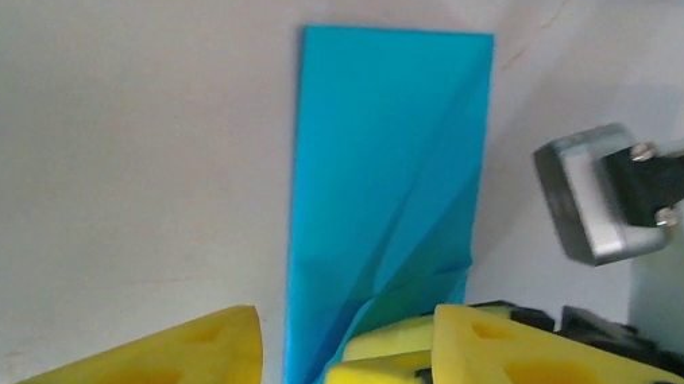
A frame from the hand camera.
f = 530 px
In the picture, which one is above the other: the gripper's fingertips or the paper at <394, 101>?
The paper at <394, 101>.

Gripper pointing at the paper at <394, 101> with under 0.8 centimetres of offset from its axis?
No.

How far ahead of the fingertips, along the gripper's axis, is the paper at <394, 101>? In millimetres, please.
105 millimetres.

